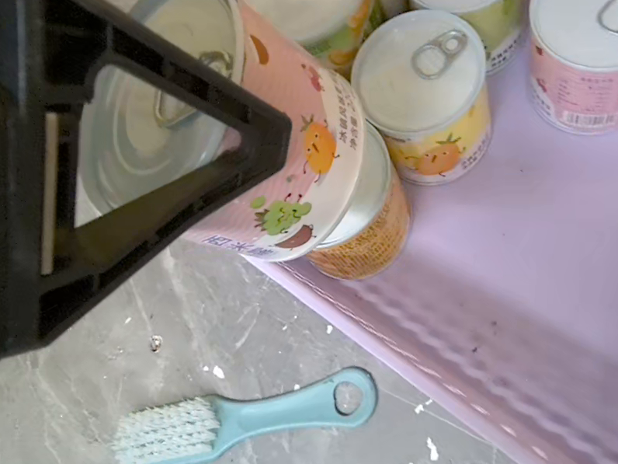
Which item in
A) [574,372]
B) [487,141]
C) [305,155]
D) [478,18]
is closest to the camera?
[305,155]

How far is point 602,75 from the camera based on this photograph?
0.252 metres

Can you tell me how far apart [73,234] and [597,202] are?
280 mm

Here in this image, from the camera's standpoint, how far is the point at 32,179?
3.51 inches

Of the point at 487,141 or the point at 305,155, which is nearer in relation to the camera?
the point at 305,155

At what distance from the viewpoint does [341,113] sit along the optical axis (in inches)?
7.05

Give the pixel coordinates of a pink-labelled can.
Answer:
(296, 144)

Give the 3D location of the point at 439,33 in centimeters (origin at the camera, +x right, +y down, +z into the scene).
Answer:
(7.5, -10.4, 28.8)

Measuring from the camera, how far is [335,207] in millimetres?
186

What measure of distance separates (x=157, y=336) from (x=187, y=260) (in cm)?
5.0

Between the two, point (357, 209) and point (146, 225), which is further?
point (357, 209)

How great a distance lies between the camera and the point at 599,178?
290 mm

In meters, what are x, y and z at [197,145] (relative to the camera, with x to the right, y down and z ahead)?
(-0.030, -0.023, 0.152)

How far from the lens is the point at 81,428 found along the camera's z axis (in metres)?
0.359

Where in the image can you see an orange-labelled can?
(364, 233)

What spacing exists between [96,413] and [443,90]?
0.944ft

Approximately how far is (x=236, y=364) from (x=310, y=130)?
0.204 m

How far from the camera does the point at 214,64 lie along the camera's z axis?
0.517ft

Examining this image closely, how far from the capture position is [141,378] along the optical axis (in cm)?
35.5
